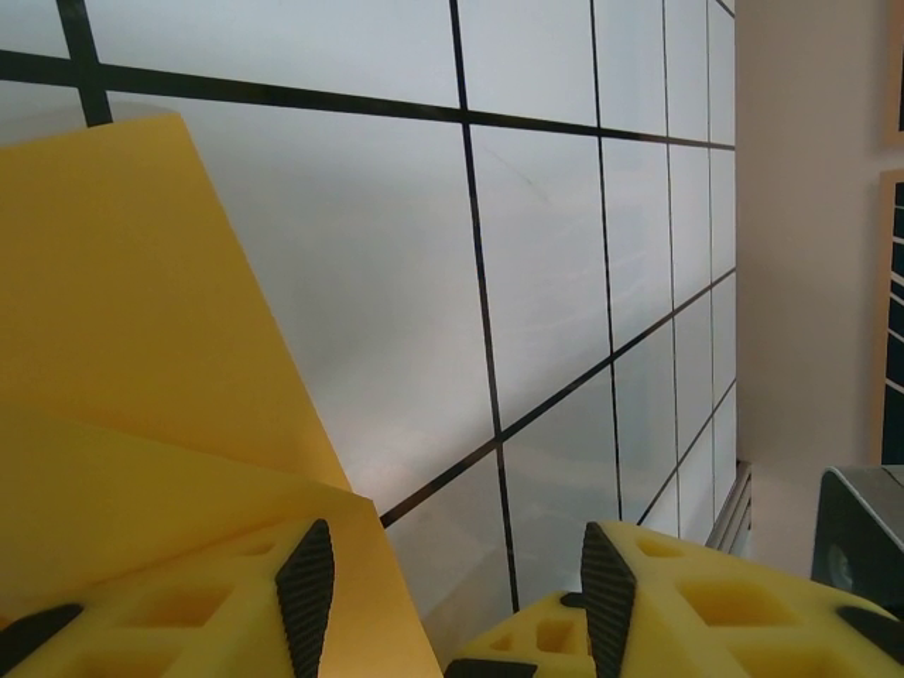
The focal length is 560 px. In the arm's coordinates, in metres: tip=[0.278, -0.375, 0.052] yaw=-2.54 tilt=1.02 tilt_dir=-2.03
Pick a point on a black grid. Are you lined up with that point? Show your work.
Black grid: at (82, 71)
Going straight down, the gripper lands at: (332, 510)
Error right in the image ≈ -0.040 m
Error up in the image ≈ 0.076 m
Image right, in the arm's axes = (cos(yaw), sin(yaw)) = (cos(-2.54), sin(-2.54)) = (-0.824, -0.566)
Image up, in the arm's axes = (-sin(yaw), cos(yaw)) = (0.566, -0.824)
Move = error right × image right + error up × image up = -0.040 × (-0.824, -0.566) + 0.076 × (0.566, -0.824) = (0.076, -0.040) m
Target = tip + move = (0.278, -0.375) + (0.076, -0.040) = (0.354, -0.415) m
Distance to move = √(0.076² + (-0.040)²) = 0.086 m
Lined up (within 0.02 m)? 0.086 ≥ 0.02, so no
